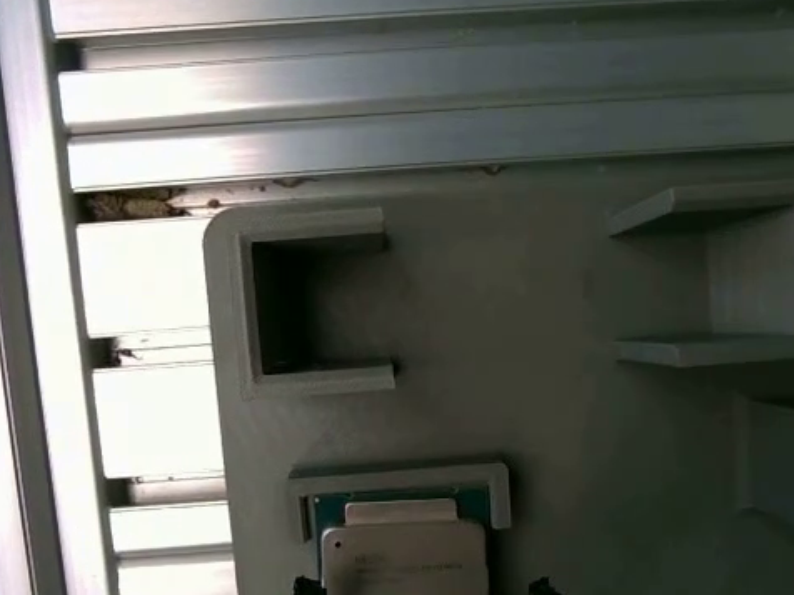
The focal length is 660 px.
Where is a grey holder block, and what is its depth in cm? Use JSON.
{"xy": [759, 267], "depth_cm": 15.3}
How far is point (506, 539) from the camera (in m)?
0.18
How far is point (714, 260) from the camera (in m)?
0.17
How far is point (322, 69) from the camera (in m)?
0.17
